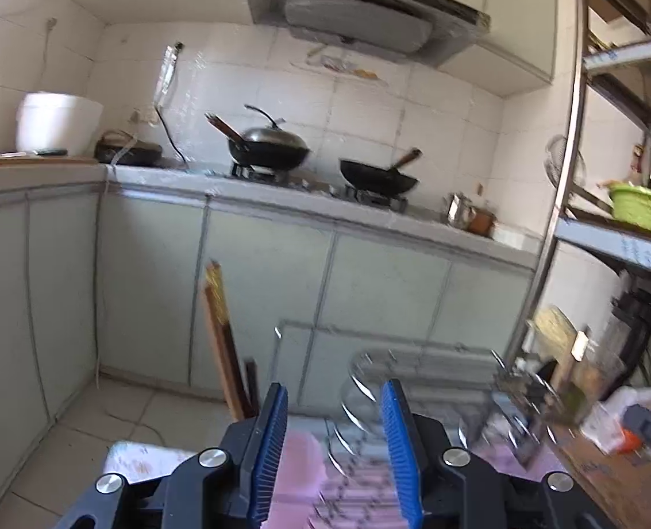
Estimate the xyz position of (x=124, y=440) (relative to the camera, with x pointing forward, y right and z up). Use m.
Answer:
(0.837, -0.611, -0.508)

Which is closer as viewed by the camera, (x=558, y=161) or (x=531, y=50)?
(x=558, y=161)

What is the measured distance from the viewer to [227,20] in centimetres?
129.8

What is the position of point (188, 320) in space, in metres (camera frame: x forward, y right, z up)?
(1.061, -0.440, -0.173)

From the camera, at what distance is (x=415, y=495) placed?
0.066 m

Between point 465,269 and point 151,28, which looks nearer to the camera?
point 465,269

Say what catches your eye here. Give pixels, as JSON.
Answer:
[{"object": "blurred wire dish rack", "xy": [362, 474]}]

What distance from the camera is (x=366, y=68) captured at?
143.8cm

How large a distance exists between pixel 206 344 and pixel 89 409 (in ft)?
1.560

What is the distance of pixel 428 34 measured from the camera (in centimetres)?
115.1

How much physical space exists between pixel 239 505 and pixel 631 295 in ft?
2.946

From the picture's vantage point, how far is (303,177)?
1.530m

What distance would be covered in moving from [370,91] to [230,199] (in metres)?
0.902

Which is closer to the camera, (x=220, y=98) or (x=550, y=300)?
(x=550, y=300)

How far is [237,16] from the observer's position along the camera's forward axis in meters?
1.248

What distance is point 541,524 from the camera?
0.052 metres

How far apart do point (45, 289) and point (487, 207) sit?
171.7 centimetres

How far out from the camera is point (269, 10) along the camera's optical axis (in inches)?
49.01
